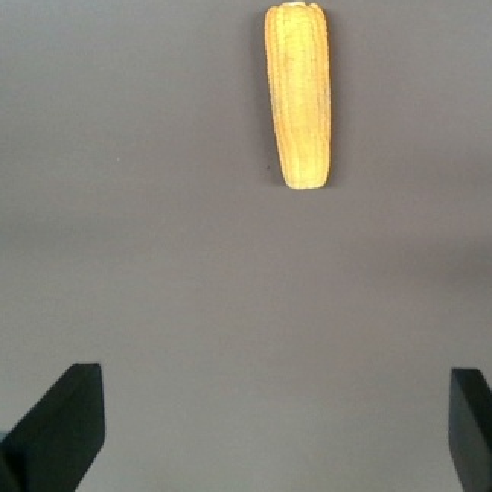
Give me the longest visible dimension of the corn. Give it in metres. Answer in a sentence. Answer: Judging from the image, the corn is about 0.152 meters long.
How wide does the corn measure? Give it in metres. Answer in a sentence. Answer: Edge to edge, the corn spans 0.048 meters.
